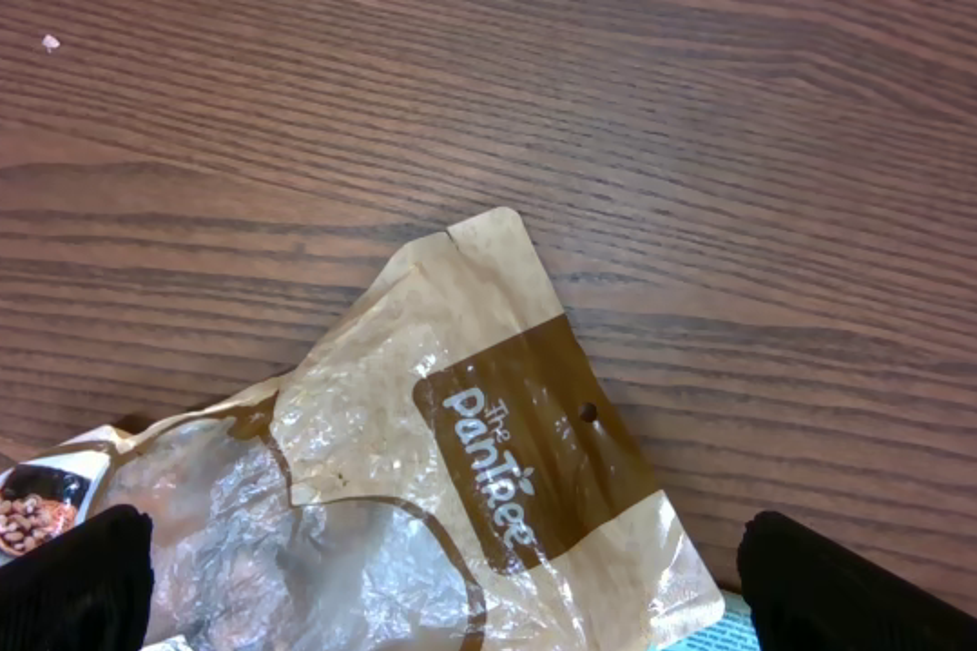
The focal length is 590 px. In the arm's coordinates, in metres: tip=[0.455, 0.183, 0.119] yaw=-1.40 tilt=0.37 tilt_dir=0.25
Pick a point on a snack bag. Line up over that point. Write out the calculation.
Snack bag: pixel (406, 505)
Spot straight below the gripper: (470, 414)
Error right in the picture: about -0.021 m
Error up in the picture: about -0.032 m
Picture right, in the arm's axes = (cos(yaw), sin(yaw)) = (cos(-1.40), sin(-1.40)) = (0.170, -0.985)
Picture up, in the arm's axes = (-sin(yaw), cos(yaw)) = (0.985, 0.170)
Move = error right * picture right + error up * picture up = -0.021 * (0.170, -0.985) + (-0.032) * (0.985, 0.170) = (-0.035, 0.015) m
Goal = tip + move = (0.455, 0.183) + (-0.035, 0.015) = (0.420, 0.198) m
Length of the move = sqrt((-0.035)^2 + 0.015^2) = 0.038 m
Lined up before moving (within 0.02 m)? 0.038 >= 0.02, so no
